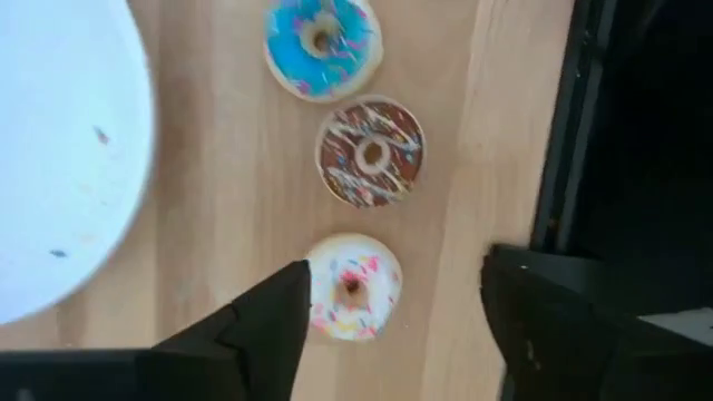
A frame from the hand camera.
> Along the gripper's pointing direction, would the pink-white donut seen at (351,286) lie beyond a 0.1 meters advance? Reply YES or NO.
NO
> In the camera's picture, would you move the gripper up or down to point at the pink-white donut seen at (351,286)? Use a full sentence.
To be aimed dead at the pink-white donut seen at (351,286), I should move in my camera view down.
